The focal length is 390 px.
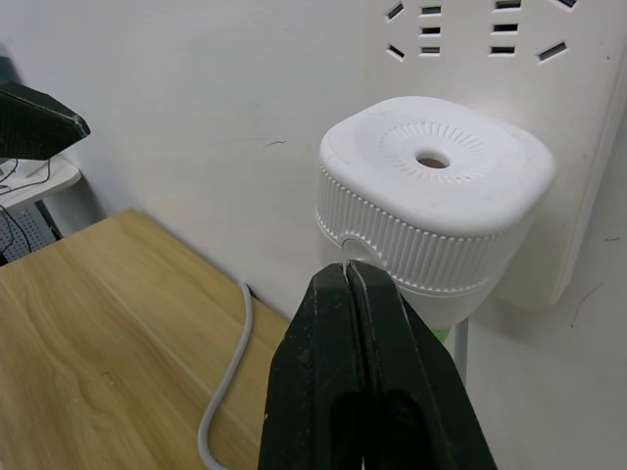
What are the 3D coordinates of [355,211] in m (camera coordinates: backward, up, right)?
(-0.099, 0.007, 0.011)

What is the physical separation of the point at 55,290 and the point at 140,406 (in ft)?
0.737

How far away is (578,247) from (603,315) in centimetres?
5.3

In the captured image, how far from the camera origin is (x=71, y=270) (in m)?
0.491

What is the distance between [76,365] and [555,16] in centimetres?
44.5

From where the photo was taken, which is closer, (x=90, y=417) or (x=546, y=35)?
(x=546, y=35)

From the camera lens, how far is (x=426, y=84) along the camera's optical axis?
14.0cm

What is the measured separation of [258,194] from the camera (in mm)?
323

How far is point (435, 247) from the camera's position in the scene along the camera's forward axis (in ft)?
0.288

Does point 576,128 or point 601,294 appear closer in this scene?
point 576,128

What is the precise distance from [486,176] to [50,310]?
0.495m

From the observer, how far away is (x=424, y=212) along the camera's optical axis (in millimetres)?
86

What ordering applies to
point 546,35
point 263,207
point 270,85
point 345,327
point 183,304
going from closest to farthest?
point 345,327
point 546,35
point 270,85
point 263,207
point 183,304

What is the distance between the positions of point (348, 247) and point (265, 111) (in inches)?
7.13

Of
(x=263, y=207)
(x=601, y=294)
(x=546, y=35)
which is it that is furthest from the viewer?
(x=263, y=207)

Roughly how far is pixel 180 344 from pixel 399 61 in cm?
34.2

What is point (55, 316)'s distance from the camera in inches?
16.89

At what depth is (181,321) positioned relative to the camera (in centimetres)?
41.0

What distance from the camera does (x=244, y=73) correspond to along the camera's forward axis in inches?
9.95

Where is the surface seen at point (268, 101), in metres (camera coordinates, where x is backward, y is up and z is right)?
(-0.250, 0.089, -0.029)

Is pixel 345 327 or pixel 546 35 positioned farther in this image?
pixel 546 35

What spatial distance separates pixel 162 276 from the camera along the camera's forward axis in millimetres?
469

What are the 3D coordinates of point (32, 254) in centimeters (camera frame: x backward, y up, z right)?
(-52.8, -2.3, -39.0)
